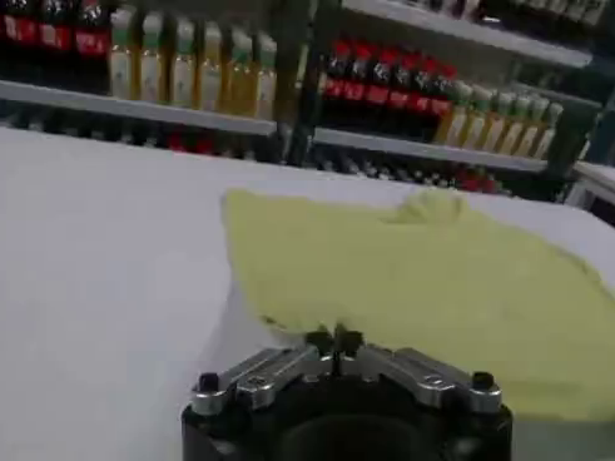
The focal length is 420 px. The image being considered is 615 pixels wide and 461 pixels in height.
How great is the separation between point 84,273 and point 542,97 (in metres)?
1.640

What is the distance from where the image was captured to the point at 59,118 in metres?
1.215

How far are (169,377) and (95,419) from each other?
52 millimetres

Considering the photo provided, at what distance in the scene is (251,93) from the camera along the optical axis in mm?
1133

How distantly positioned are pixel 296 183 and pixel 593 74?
1250 mm

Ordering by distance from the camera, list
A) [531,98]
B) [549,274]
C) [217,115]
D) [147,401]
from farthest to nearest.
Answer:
[531,98] > [217,115] > [549,274] > [147,401]

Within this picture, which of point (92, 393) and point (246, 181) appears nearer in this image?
point (92, 393)

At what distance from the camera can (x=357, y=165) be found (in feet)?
4.733

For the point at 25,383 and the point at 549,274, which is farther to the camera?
the point at 549,274

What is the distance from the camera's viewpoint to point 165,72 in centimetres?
106.2

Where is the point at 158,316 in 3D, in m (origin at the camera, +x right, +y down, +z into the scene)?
(-0.122, 0.070, 0.337)

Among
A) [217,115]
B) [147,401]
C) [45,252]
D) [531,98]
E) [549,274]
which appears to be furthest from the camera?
[531,98]

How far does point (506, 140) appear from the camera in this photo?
139.7 centimetres

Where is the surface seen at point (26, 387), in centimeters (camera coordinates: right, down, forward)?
(-17.7, 9.9, 25.7)

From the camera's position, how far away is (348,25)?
1372mm

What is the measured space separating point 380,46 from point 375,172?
38.5 cm

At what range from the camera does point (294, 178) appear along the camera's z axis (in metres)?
0.661

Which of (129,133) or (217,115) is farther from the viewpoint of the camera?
(129,133)

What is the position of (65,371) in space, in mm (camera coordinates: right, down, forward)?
(-162, 94, 274)

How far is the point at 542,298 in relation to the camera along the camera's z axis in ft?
1.626

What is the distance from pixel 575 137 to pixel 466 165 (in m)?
0.359

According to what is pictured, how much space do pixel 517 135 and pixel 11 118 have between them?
155.4cm

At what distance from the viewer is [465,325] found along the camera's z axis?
413 millimetres
